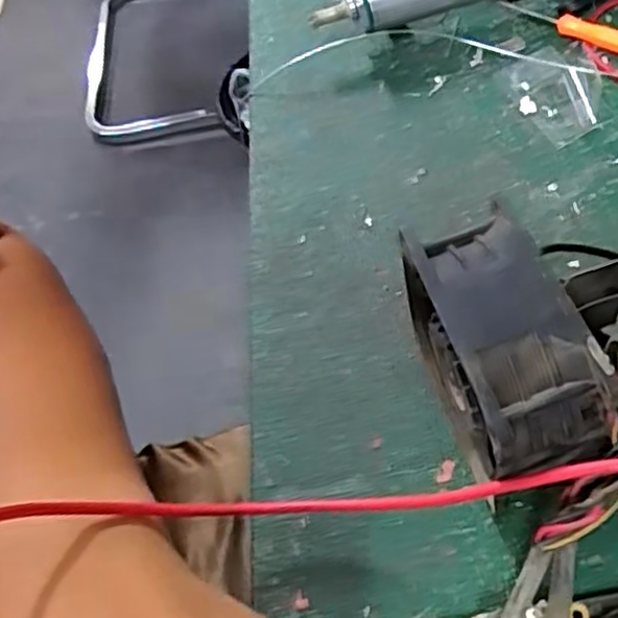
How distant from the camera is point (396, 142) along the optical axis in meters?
0.359

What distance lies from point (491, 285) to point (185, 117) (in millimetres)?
1380

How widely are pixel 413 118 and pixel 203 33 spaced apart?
5.013ft

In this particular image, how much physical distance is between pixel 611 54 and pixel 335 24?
0.156 m

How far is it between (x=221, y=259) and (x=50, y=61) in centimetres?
64.5

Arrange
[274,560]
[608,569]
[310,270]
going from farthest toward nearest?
[310,270], [274,560], [608,569]

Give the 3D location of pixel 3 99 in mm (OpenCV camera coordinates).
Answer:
(-620, -449, 1597)

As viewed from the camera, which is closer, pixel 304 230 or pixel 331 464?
pixel 331 464

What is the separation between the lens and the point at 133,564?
224mm

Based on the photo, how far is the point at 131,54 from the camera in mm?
1786

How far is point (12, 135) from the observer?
5.188ft

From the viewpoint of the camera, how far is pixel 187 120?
149.9 centimetres

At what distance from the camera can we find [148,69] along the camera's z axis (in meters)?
1.767

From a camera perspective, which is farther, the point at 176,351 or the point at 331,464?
the point at 176,351

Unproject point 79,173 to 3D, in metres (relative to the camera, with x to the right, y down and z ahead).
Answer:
(-0.441, -0.279, 1.510)

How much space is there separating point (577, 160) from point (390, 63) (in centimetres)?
12.7

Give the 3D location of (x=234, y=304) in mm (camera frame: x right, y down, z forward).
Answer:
(-120, -16, 1301)

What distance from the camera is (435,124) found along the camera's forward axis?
0.363 metres

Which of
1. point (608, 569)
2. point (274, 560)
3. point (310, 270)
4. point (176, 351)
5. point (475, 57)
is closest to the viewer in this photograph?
point (608, 569)

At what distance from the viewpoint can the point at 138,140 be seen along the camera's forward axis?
1519 millimetres

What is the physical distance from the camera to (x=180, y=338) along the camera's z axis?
51.69 inches

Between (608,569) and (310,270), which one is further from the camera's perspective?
(310,270)

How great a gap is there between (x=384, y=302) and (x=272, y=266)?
5.4 cm
